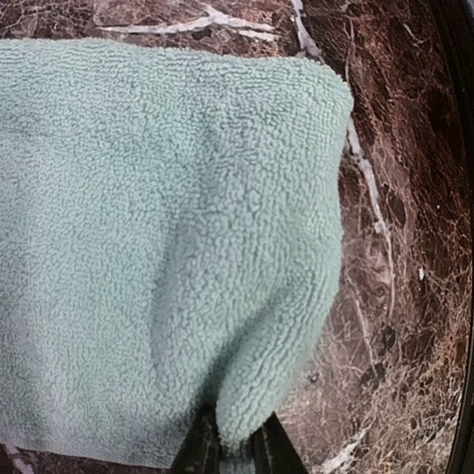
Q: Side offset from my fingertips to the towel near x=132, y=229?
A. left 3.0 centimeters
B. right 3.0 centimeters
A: A
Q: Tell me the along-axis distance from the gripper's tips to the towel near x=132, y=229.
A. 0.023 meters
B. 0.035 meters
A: A
